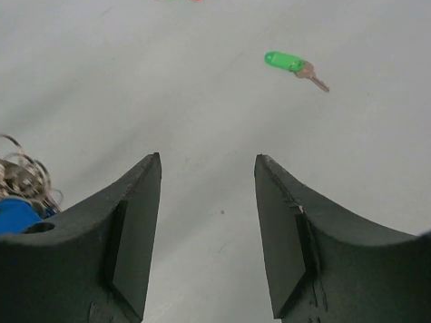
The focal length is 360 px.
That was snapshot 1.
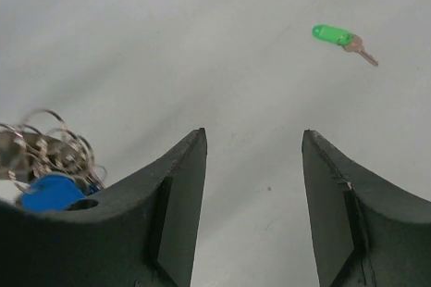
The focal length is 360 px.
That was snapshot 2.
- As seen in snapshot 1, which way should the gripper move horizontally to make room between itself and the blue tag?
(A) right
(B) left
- A
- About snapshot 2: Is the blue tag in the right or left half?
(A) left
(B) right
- A
